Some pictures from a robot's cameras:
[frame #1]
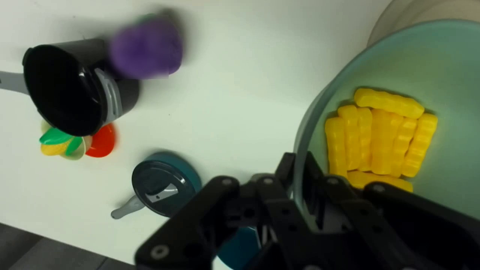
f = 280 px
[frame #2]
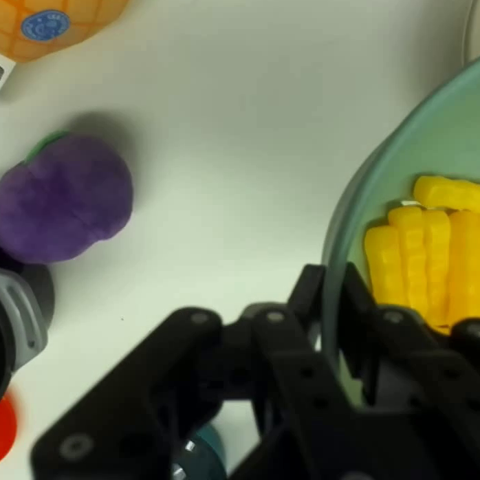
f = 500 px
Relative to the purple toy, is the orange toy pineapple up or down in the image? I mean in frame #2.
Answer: Up
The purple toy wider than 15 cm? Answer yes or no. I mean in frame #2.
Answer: No
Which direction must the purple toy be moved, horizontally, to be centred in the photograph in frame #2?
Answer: Right
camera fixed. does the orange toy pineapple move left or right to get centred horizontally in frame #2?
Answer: Right
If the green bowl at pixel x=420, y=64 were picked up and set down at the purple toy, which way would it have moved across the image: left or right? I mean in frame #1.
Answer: Left
